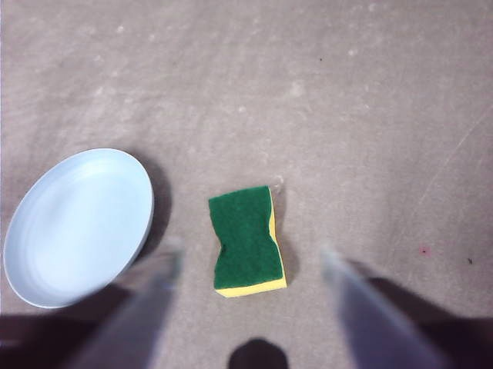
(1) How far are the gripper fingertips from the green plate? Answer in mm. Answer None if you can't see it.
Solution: None
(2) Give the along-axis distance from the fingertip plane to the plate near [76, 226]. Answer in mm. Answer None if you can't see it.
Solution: About 277 mm
